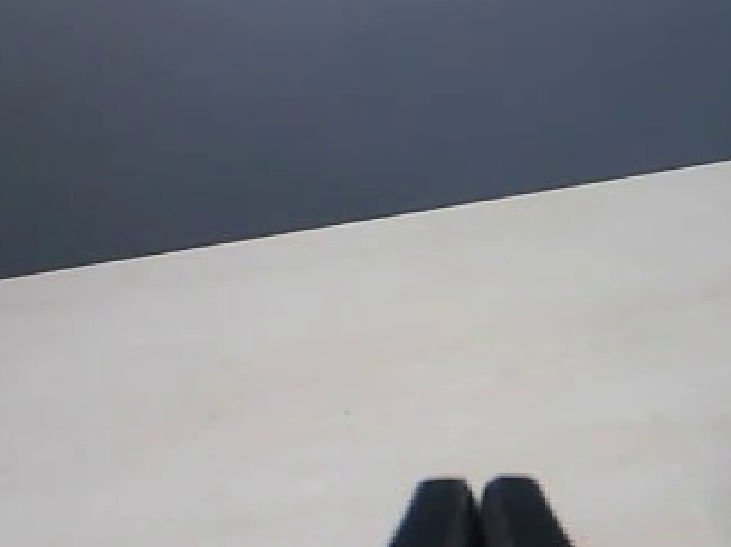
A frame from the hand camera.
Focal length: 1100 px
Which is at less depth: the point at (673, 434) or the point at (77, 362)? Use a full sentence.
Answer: Between the point at (673, 434) and the point at (77, 362), the one more in the foreground is the point at (673, 434).
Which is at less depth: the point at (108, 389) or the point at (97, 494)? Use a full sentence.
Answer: Between the point at (108, 389) and the point at (97, 494), the one more in the foreground is the point at (97, 494).
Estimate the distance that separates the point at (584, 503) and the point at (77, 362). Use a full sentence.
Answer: Between the point at (584, 503) and the point at (77, 362), the distance is 29.4 cm.
